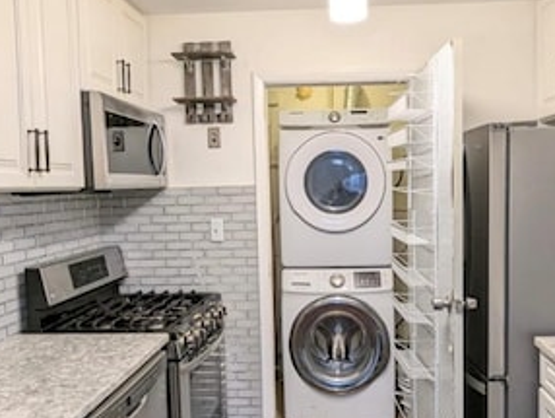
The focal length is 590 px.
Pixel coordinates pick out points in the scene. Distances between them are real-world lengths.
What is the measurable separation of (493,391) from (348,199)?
153cm

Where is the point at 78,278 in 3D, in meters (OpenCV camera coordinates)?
(-0.87, 0.31, 2.68)

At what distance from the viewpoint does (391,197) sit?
346 centimetres

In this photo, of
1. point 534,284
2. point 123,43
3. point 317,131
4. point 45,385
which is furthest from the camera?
point 317,131

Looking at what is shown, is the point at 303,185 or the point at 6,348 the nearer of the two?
the point at 6,348

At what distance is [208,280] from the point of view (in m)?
3.23

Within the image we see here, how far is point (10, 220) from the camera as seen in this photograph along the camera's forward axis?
237 cm

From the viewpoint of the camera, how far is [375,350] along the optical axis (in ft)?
11.5

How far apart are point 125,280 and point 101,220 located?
1.14ft

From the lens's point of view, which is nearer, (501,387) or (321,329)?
(501,387)

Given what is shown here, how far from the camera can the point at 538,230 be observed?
213 cm

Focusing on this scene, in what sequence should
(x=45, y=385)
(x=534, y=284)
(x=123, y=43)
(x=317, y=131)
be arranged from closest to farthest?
(x=45, y=385)
(x=534, y=284)
(x=123, y=43)
(x=317, y=131)

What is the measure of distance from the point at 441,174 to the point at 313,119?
1409 mm

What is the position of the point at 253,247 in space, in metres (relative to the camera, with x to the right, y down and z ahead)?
(-0.12, 0.21, 3.19)

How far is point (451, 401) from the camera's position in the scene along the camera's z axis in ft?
7.51

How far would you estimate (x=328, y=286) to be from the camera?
137 inches

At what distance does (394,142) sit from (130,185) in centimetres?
142

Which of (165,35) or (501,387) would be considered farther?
(165,35)

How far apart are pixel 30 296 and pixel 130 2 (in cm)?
150

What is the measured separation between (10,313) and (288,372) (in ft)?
5.66

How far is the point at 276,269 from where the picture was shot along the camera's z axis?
4387 mm

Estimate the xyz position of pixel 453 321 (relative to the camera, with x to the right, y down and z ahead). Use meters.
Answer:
(0.66, 0.42, 2.18)

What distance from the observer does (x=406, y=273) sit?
9.94 ft
